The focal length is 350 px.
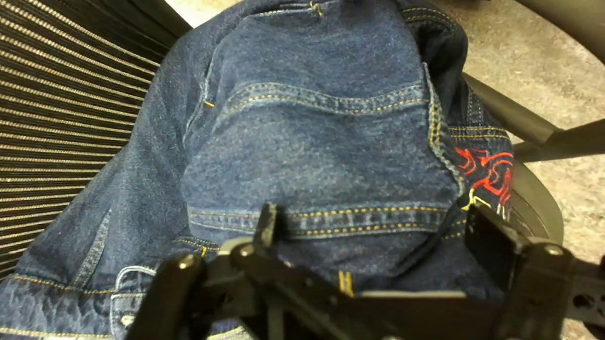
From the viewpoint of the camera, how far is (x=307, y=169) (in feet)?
0.49

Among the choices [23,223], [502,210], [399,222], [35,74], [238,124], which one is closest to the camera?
[399,222]

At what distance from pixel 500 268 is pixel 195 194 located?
0.15m

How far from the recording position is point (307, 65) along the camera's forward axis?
207 mm

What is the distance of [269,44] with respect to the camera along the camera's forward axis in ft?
0.71

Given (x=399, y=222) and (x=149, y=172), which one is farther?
(x=149, y=172)

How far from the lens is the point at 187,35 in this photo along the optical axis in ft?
0.95

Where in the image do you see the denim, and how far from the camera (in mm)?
[321,151], 153 mm

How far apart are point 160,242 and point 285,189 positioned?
0.759ft

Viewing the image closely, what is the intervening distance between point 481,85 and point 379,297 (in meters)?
0.29

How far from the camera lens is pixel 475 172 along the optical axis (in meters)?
0.28

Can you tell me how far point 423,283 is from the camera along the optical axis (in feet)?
0.46

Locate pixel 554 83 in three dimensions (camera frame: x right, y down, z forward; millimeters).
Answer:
(548, -191, 761)

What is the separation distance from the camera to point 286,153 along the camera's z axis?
0.508 feet

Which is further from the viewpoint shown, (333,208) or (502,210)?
(502,210)

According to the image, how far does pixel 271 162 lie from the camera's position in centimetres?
15.7

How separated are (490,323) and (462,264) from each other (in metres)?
0.07

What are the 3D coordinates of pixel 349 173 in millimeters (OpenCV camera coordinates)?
(19, 1, 149)
